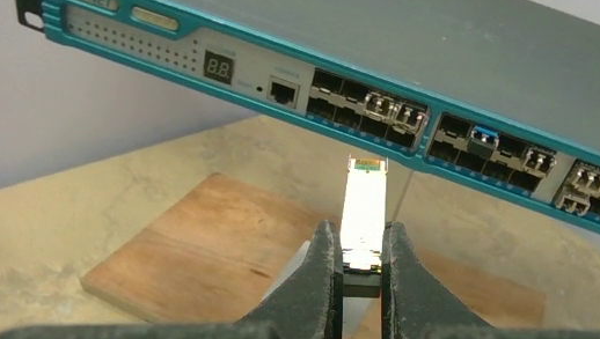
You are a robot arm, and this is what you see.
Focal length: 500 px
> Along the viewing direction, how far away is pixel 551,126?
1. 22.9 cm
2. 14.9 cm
1. 22.9 cm
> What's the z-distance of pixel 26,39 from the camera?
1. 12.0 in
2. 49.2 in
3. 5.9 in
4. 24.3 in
4. 24.3 in
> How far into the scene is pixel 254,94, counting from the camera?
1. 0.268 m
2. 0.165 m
1. 0.268 m
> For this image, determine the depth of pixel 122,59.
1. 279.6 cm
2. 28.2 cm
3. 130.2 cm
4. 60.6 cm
2. 28.2 cm
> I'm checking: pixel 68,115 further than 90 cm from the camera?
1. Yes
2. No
2. No
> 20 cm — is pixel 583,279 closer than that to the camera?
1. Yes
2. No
2. No
